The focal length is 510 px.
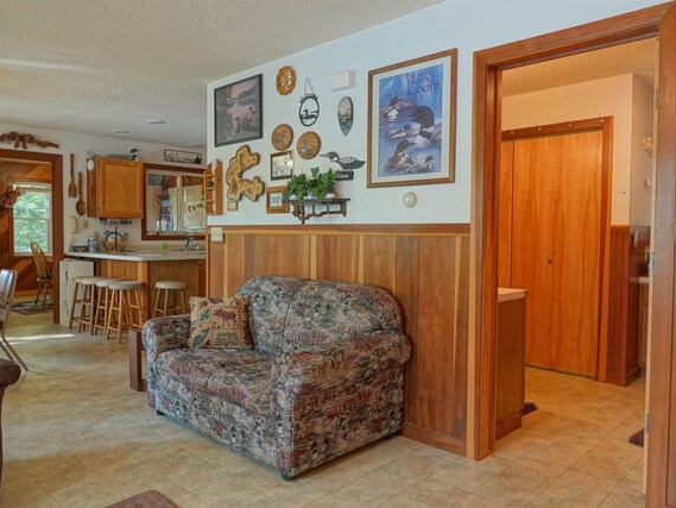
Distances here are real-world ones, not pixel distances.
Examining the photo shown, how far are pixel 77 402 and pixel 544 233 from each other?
3.95 metres

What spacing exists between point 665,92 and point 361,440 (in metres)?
2.15

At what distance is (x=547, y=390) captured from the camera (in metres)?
3.96

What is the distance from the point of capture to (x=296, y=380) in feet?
7.64

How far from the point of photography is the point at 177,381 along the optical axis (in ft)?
10.0

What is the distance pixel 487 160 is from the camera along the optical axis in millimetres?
2733

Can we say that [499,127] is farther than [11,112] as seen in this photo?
No

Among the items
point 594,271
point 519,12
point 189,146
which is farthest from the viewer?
point 189,146

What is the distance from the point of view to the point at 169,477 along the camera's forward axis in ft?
8.19

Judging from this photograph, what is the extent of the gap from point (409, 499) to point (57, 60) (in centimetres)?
384

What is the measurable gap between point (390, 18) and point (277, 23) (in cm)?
69

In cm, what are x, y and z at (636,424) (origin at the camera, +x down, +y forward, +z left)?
(107, 327, -189)

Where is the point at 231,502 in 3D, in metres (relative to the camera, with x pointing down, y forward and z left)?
(1.10, 2.27, 0.47)

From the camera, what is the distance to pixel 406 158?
3011 millimetres

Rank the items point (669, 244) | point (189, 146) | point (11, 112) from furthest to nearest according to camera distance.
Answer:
point (189, 146)
point (11, 112)
point (669, 244)

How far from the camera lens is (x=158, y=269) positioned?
576 centimetres

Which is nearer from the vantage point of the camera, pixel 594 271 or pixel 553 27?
pixel 553 27

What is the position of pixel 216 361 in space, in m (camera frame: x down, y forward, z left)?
(0.62, 2.98, 0.71)

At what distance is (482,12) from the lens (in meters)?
2.71

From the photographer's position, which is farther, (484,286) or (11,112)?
(11,112)

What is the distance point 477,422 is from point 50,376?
3399 millimetres

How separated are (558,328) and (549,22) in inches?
109

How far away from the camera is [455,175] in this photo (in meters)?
2.82
